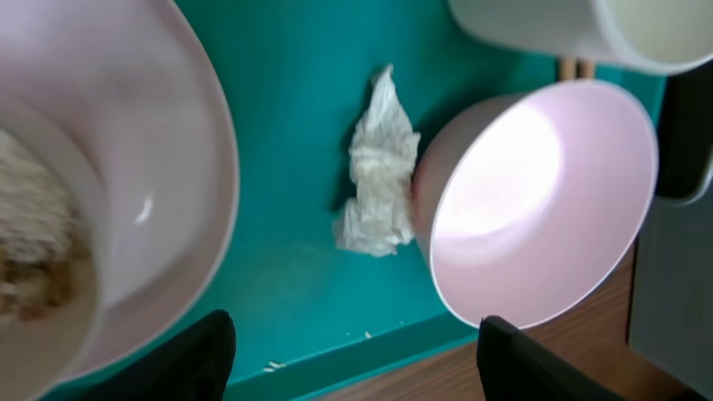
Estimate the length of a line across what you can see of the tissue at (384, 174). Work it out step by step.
Real span ≈ 6.8 cm
Opposite edges: (368, 253), (399, 105)
Apparent span = √((399 - 368)² + (253 - 105)²) = 151 px
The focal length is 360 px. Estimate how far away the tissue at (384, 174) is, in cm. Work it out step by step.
Distance from the camera = focal length × real span / apparent span = 360 × 6.8 / 151 = 16.2 cm
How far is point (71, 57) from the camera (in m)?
0.124
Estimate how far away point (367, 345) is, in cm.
22.0
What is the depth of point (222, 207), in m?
0.147
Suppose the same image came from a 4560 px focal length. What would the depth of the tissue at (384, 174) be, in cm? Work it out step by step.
Distance from the camera = focal length × real span / apparent span = 4560 × 6.8 / 151 = 205.4 cm
